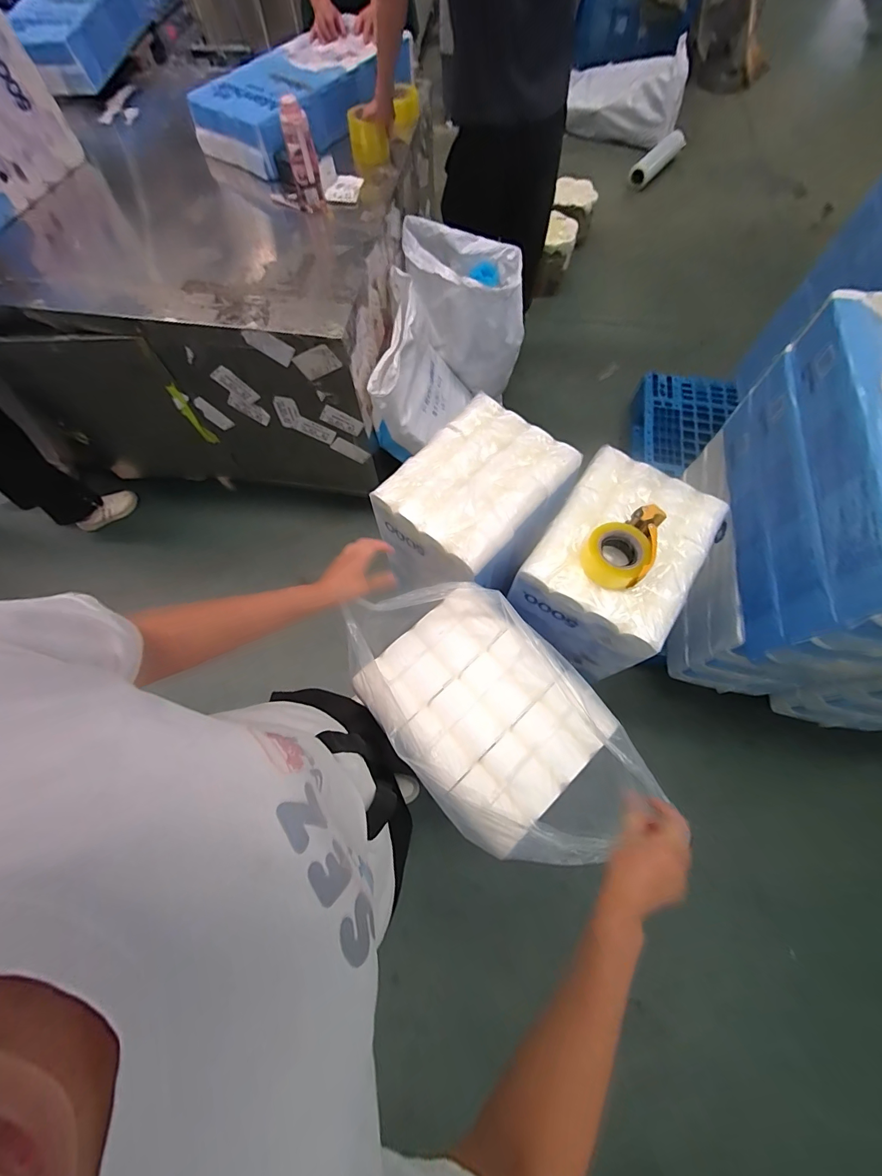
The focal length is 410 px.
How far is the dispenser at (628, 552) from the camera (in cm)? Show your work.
Opposite edges: (580, 549), (657, 548)
Actual span ≈ 15.2 cm
Apparent span = √((657 − 580)² + (549 − 548)²) = 77 px
Distance from the camera = focal length × actual span ÷ apparent span = 410 × 15.2 ÷ 77 = 80.9 cm
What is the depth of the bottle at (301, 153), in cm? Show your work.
Opposite edges: (286, 95), (315, 210)
Actual span ≈ 33.1 cm
Apparent span = √((315 − 286)² + (210 − 95)²) = 119 px
Distance from the camera = focal length × actual span ÷ apparent span = 410 × 33.1 ÷ 119 = 114.0 cm
